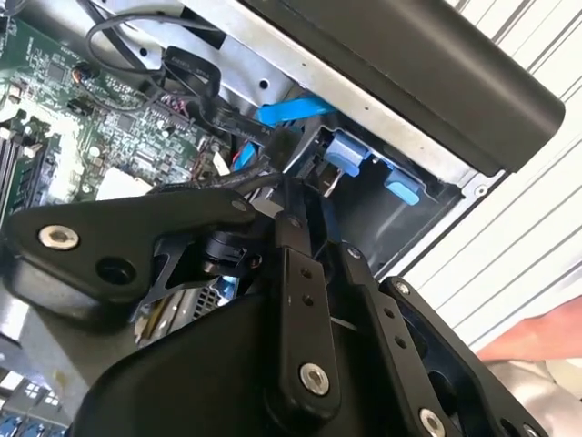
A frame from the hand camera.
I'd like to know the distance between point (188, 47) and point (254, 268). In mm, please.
139

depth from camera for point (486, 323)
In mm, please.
415

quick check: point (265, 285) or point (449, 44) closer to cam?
point (265, 285)

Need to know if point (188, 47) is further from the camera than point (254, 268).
yes

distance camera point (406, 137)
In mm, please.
140

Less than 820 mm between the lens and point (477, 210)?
yes

